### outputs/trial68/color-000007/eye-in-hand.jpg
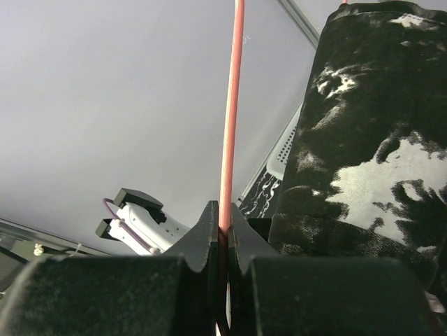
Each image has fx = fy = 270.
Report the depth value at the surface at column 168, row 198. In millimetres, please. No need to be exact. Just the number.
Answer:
926
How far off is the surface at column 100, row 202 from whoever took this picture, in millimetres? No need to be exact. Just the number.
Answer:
806
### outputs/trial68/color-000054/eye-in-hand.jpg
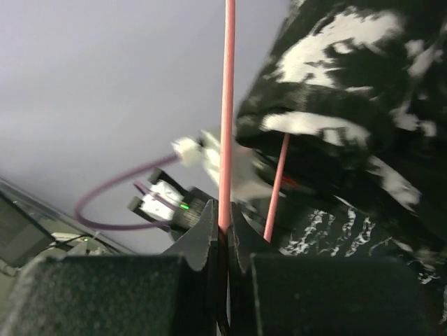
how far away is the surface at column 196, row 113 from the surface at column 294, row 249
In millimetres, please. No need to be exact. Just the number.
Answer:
491
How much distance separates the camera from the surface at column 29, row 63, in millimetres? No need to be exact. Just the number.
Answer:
649
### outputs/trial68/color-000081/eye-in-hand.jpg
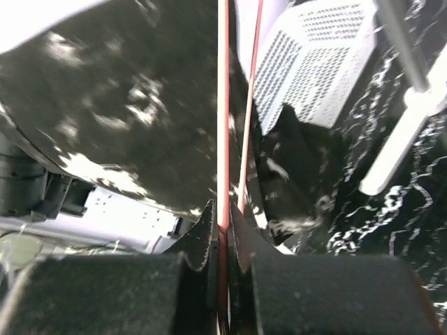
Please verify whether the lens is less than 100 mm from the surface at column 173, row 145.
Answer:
No.
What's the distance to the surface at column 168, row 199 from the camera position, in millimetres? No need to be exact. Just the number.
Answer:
269
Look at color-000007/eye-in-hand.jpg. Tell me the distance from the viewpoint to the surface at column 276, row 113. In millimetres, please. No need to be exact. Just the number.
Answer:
1030
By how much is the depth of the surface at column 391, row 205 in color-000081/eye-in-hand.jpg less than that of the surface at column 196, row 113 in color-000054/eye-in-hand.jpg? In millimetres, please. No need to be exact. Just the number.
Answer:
399
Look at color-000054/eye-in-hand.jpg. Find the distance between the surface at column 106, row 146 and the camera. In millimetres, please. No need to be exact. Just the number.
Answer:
767
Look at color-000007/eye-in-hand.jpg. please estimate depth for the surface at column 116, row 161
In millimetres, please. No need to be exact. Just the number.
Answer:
788
